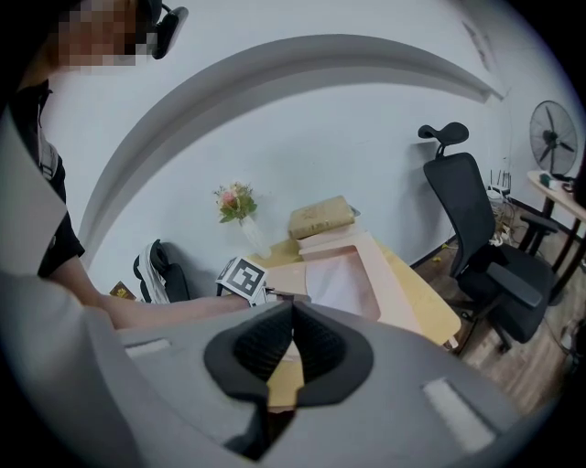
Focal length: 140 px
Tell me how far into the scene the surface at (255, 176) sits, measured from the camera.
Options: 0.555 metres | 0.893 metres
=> 0.555 metres
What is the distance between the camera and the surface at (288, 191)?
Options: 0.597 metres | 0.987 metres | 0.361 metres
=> 0.597 metres
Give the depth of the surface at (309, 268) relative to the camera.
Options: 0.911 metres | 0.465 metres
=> 0.465 metres
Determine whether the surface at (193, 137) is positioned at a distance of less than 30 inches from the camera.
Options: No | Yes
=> Yes
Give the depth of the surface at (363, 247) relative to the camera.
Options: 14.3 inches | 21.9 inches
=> 14.3 inches
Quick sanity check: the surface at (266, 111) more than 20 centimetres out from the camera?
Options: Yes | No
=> Yes
